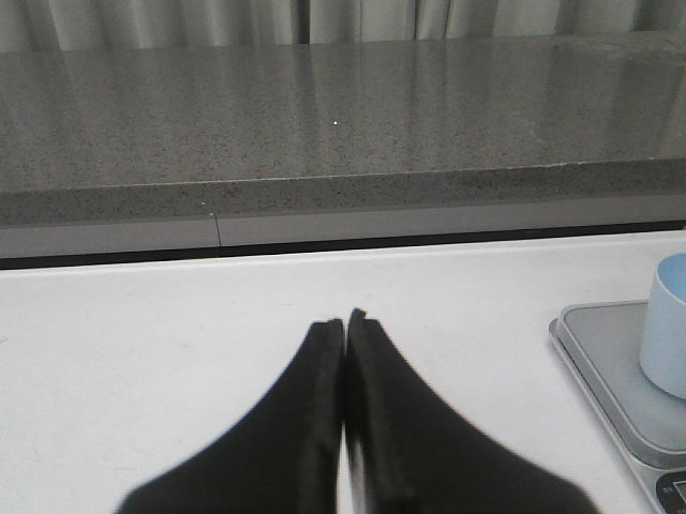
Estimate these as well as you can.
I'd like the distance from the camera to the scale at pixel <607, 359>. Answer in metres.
0.402 m.
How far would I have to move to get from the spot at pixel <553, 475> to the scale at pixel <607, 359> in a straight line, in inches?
15.3 in.
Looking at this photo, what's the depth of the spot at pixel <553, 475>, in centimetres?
6.2 cm.
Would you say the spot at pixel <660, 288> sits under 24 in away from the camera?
Yes.
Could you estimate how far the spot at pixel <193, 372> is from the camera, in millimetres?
450 mm.
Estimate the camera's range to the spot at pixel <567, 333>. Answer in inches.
17.0 in.
